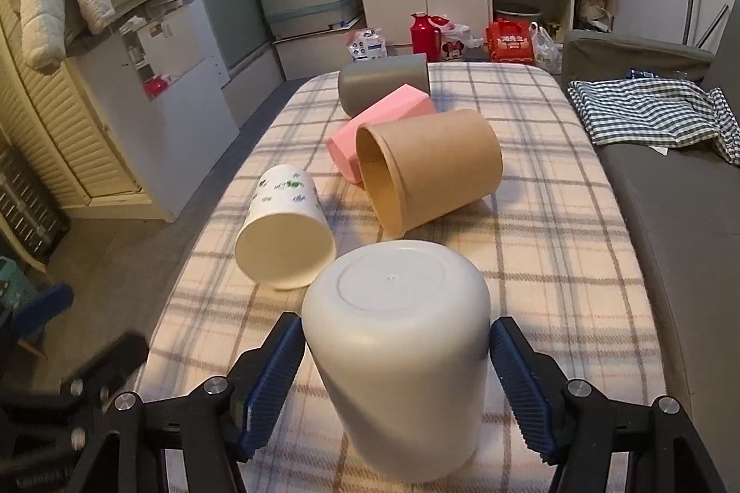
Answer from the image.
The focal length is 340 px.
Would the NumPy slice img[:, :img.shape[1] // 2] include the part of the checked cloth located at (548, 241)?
no
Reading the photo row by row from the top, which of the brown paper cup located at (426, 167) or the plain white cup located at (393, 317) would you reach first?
the brown paper cup
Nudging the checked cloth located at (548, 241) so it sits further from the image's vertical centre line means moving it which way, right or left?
right
